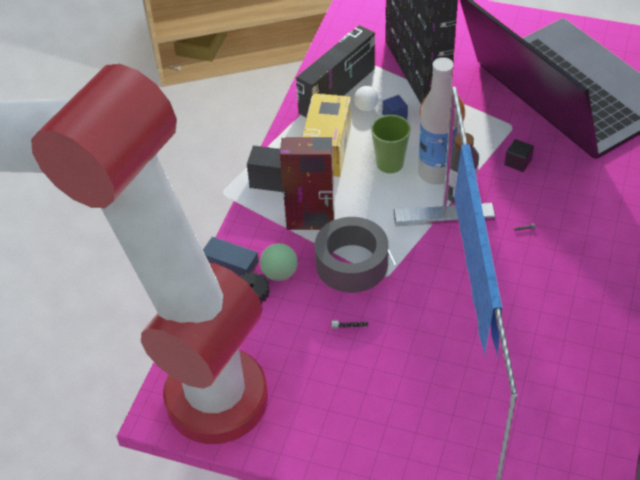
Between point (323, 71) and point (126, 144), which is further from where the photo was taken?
point (323, 71)

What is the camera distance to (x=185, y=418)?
148.0 centimetres

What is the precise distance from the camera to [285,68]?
2933 mm

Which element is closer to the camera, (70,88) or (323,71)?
(323,71)

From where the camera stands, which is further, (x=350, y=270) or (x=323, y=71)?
(x=323, y=71)

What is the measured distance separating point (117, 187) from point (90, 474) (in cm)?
115.2

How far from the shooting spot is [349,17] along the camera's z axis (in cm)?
208.5

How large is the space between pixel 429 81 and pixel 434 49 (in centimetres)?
6.9

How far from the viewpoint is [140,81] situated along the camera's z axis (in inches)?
46.64

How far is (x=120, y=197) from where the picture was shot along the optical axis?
120.7 cm

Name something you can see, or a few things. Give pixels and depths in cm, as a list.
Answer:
- ball [278,262]: 163.2 cm
- box [338,68]: 187.8 cm

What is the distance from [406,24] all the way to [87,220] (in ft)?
3.47

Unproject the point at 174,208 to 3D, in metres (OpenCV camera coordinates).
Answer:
(-0.168, -0.036, 1.257)

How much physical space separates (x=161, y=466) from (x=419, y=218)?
0.81 metres

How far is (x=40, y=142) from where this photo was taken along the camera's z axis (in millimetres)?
1162

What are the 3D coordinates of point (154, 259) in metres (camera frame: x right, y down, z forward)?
(-0.193, 0.023, 1.269)

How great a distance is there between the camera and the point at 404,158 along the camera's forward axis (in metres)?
1.80

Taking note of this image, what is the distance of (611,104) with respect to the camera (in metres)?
1.89
